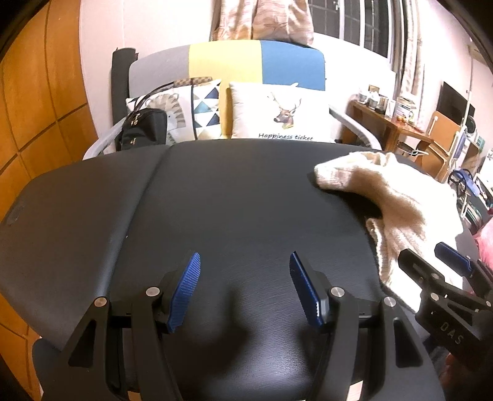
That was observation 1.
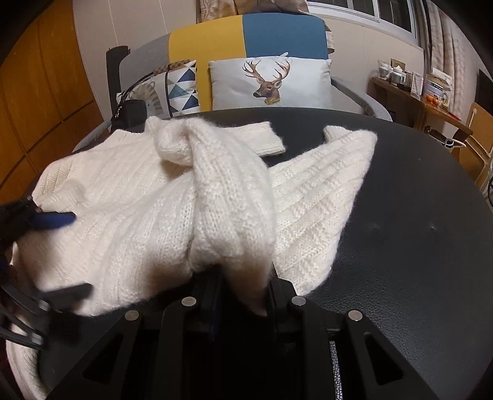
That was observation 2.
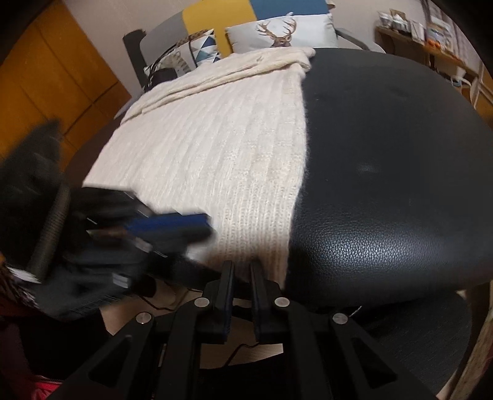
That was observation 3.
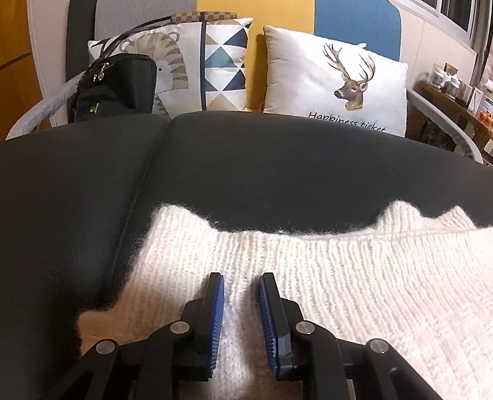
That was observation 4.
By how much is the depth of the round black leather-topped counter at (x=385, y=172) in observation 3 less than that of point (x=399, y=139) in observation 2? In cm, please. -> 12.1 cm
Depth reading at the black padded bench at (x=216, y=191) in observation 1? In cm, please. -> about 36.7 cm
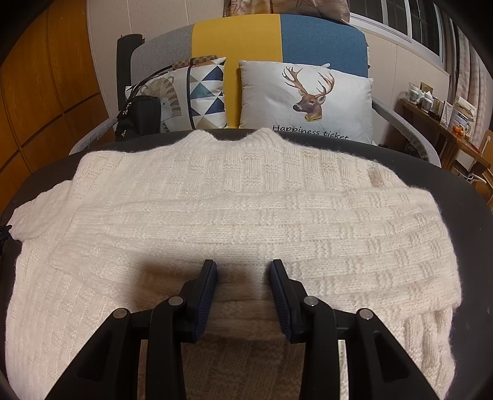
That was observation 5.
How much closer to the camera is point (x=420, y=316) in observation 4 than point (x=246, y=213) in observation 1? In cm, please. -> 21.5 cm
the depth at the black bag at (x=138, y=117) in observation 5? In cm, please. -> about 53.8 cm
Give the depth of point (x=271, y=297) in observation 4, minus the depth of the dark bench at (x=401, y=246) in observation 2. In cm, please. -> -2.7 cm
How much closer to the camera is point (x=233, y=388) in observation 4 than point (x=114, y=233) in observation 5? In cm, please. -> 5.8 cm
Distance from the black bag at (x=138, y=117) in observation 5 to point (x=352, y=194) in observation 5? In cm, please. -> about 69.2 cm
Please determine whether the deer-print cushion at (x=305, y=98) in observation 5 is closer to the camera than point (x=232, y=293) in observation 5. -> no
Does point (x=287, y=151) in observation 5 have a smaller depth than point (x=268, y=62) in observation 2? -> yes
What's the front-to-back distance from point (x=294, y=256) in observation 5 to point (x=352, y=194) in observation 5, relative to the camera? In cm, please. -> about 3.3 cm
